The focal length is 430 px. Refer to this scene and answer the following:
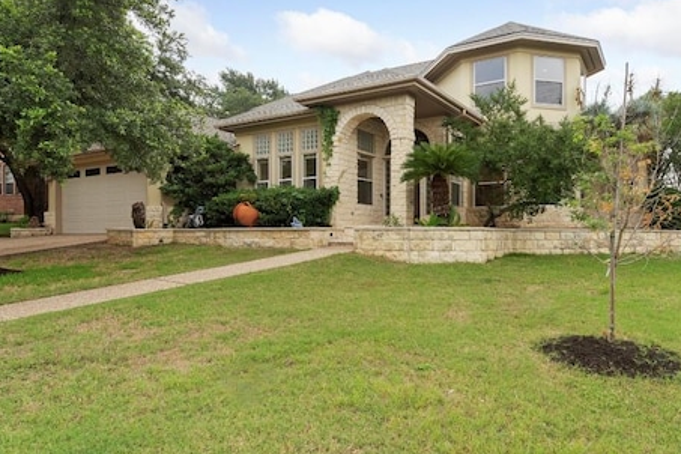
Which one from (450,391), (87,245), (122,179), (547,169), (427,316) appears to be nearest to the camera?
(450,391)

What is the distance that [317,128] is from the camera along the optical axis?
14.6m

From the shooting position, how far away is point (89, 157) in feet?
61.3

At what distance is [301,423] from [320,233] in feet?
30.7

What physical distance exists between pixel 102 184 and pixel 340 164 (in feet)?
35.3

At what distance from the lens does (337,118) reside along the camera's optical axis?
13254 millimetres

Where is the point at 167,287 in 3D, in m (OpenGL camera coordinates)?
(-2.92, -1.05, -7.77)

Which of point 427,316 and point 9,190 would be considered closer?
point 427,316

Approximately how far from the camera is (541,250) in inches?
478

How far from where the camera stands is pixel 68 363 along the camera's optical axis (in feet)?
14.6

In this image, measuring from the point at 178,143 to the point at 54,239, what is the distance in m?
9.56

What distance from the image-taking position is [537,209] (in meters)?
12.5

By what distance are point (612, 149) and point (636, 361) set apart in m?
2.37

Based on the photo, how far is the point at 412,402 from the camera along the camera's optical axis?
335 centimetres

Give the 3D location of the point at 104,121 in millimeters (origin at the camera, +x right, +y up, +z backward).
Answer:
(-4597, 2087, -9121)

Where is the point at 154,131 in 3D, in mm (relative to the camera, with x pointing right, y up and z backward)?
(-3923, 2035, -9767)

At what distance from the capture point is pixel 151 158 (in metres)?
10.2

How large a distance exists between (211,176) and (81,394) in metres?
12.4

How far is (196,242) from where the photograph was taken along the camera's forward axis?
14145mm

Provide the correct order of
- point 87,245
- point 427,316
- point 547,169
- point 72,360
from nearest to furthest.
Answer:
1. point 72,360
2. point 427,316
3. point 547,169
4. point 87,245

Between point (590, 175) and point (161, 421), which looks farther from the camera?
point (590, 175)

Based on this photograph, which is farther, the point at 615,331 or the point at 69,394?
the point at 615,331

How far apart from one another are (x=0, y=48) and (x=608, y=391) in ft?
31.5
